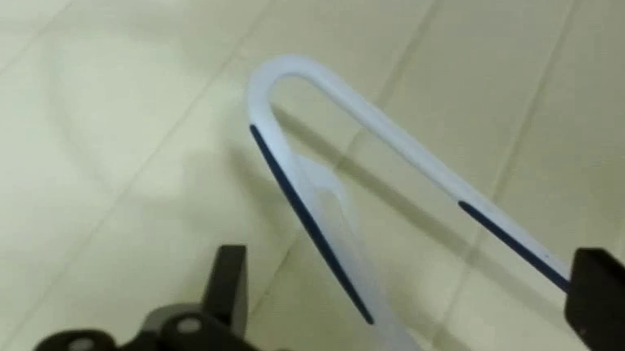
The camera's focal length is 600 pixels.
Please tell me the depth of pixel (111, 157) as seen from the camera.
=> 29.0 centimeters.
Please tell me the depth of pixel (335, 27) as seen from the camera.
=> 36.7 centimeters.
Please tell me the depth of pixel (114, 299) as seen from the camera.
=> 26.1 centimeters.
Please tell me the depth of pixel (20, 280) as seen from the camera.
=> 25.3 centimeters.
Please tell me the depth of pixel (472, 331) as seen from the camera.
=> 30.7 centimeters.
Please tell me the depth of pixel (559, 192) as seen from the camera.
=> 36.4 centimeters.
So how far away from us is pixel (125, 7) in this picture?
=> 32.9 centimeters.
